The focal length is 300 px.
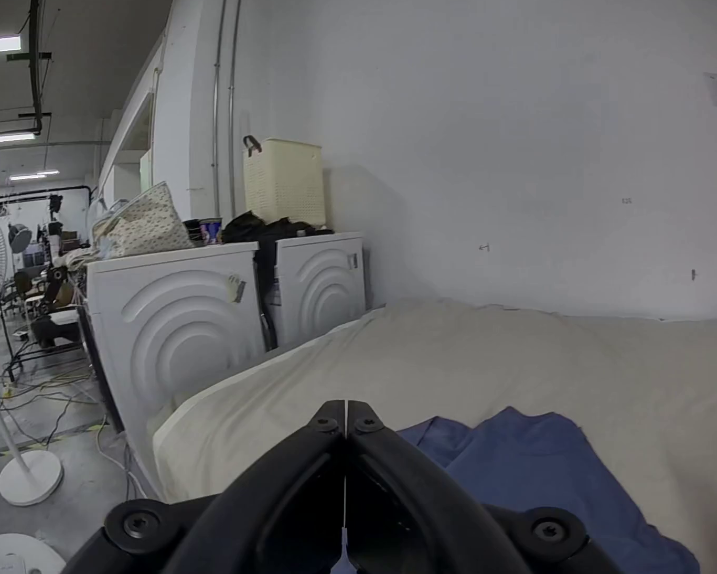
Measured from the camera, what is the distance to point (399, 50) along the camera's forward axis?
45.38 inches

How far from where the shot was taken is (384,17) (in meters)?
1.124

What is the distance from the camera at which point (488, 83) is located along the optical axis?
1.046 meters

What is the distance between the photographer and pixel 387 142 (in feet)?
4.284

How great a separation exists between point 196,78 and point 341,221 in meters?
1.553

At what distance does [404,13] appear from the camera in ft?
3.546

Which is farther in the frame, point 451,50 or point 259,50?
point 259,50

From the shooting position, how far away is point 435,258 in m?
1.346

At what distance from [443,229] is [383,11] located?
4.017 feet

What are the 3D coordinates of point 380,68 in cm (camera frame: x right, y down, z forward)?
(11.8, -108.4, 121.8)

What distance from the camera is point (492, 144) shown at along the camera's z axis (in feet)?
3.659

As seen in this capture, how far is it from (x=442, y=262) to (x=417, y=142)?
22.23 inches

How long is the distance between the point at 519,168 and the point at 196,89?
2.087 meters

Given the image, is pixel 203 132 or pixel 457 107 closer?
pixel 457 107

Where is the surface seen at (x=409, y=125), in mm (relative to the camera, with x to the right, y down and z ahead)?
(245, -751, 1242)

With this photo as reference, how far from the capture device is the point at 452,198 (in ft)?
4.099

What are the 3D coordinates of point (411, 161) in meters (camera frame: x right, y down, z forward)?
(0.251, -0.575, 1.283)

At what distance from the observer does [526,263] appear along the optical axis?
116.4 centimetres

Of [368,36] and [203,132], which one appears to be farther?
[203,132]

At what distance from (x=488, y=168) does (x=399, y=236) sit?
0.521 metres

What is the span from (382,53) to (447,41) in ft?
1.104
